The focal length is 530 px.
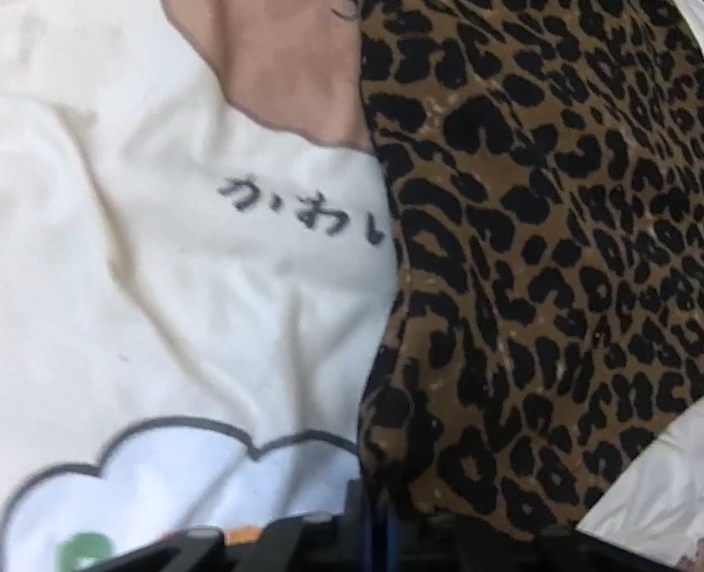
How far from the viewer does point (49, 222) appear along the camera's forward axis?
0.16m

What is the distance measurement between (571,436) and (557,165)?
0.405ft

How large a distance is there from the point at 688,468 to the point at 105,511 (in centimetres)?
29.2

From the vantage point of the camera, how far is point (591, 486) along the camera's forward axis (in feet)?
0.71

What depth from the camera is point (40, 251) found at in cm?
15.6

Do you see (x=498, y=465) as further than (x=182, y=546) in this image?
Yes

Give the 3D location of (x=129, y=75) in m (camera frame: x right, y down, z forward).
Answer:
(-0.085, -0.082, 0.177)

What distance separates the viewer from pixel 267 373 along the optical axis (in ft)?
0.58

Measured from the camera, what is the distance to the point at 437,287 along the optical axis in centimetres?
18.8

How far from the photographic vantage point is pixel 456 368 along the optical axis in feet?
0.61

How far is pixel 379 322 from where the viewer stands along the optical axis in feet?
0.63

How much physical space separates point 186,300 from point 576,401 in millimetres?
167

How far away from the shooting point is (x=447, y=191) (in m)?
0.20

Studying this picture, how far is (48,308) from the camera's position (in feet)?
0.51

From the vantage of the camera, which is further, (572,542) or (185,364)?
(185,364)

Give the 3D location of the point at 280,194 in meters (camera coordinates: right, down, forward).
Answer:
(-0.026, -0.033, 0.188)

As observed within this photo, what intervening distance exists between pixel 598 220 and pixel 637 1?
195 millimetres

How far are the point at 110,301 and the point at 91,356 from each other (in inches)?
0.76

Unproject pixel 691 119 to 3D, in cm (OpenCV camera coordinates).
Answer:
(23.1, -12.3, 29.7)

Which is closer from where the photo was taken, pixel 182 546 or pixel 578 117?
pixel 182 546

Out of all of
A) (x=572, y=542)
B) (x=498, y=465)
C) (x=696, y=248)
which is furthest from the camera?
(x=696, y=248)

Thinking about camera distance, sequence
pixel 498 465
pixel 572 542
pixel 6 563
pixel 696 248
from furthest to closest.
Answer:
pixel 696 248, pixel 498 465, pixel 6 563, pixel 572 542

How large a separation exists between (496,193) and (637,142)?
11.7 centimetres
